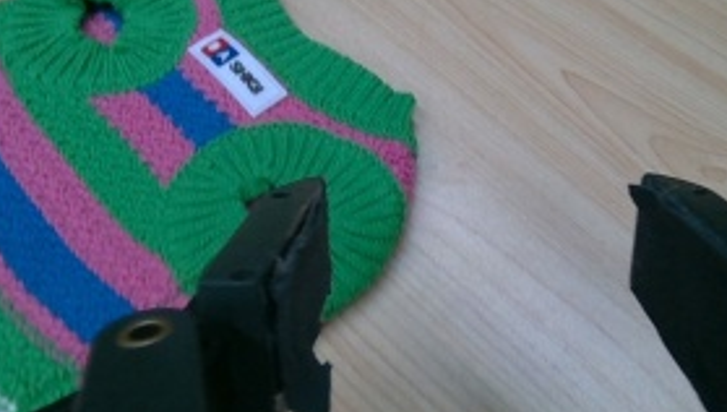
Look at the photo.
Depth-wise, which is further back, point (274, 53) or point (22, 275)?
=> point (274, 53)
Say the depth of point (519, 295). Report lengths in cm. Roughly is fine.
=> about 16cm
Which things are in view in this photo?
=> A knitted garment with a label, a wood-grain surface and black gripper jaws
Is the camera more than 39cm away from the sweater at (42, 160)?
=> nope
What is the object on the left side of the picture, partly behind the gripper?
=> A striped knitted garment
Where along the depth axis is point (243, 298), counting from the camera, in cm? Roughly is fine.
=> about 7cm
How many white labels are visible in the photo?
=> One
